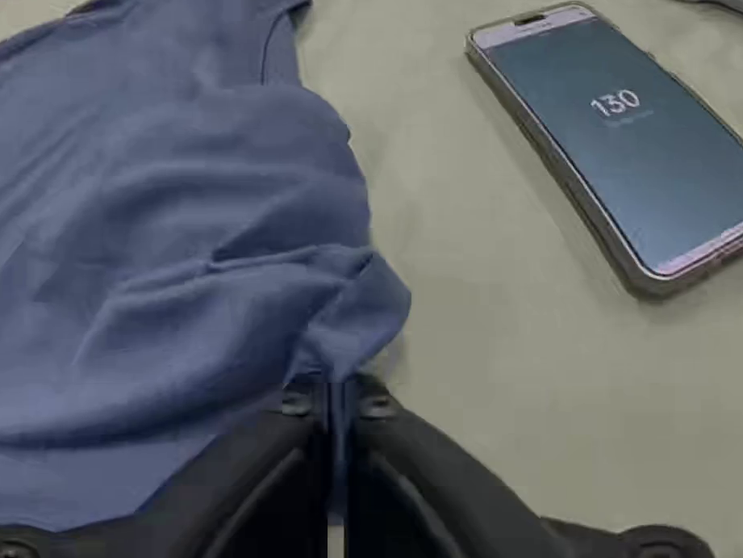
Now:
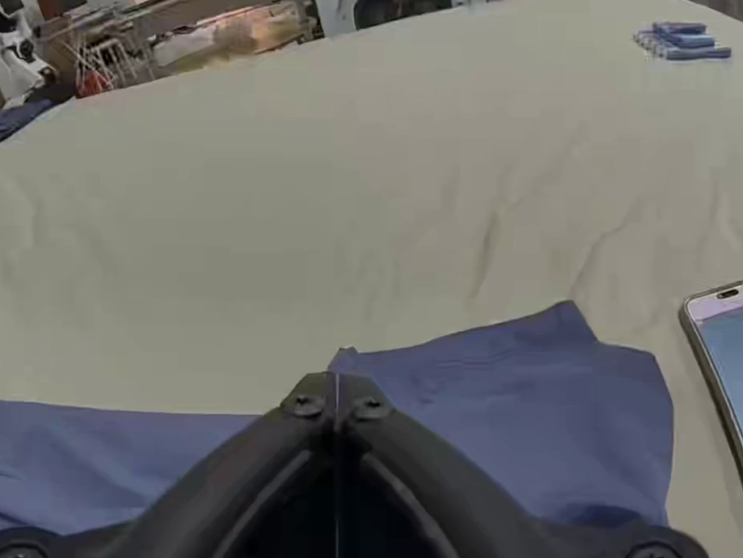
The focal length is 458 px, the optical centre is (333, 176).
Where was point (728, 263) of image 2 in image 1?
[535, 1]
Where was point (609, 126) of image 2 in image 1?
out of view
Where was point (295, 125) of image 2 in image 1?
out of view
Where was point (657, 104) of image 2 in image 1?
out of view
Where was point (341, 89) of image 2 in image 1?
out of view
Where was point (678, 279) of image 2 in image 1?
[465, 20]
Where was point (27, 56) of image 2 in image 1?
out of view
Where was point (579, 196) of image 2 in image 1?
out of view
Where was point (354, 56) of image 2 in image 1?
out of view
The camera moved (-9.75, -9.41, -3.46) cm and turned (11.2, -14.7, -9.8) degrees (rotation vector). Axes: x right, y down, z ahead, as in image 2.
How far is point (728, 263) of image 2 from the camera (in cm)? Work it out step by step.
Same point in image 1: (535, 1)
Lens distortion: too large to triangulate
Depth ≈ 24.8 cm
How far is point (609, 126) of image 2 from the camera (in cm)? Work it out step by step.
Same point in image 1: out of view, so can't triangulate
Depth ≈ 44.2 cm
